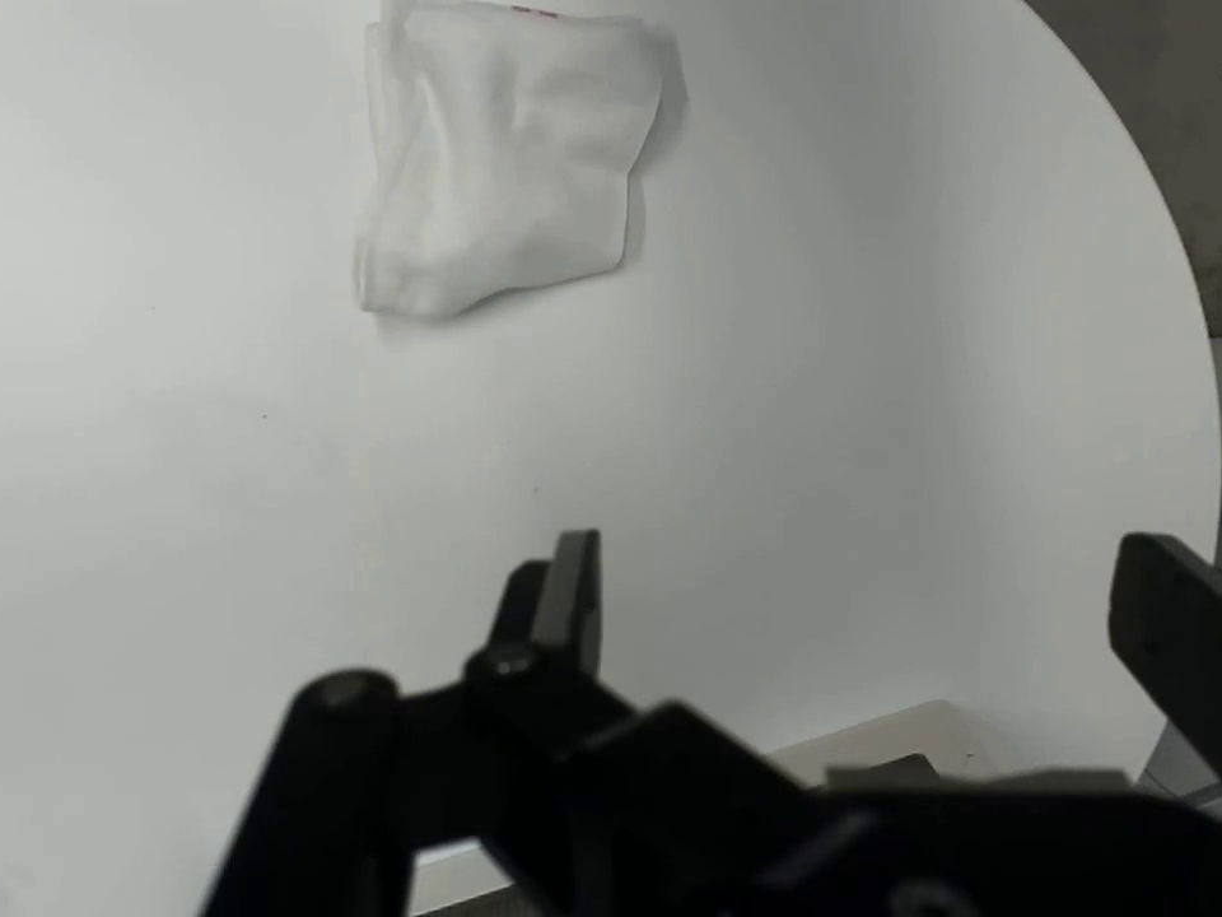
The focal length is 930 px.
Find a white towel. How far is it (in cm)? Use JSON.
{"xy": [513, 87], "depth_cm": 49.8}
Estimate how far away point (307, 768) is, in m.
0.094
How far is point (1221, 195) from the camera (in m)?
1.309
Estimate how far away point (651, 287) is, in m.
0.542
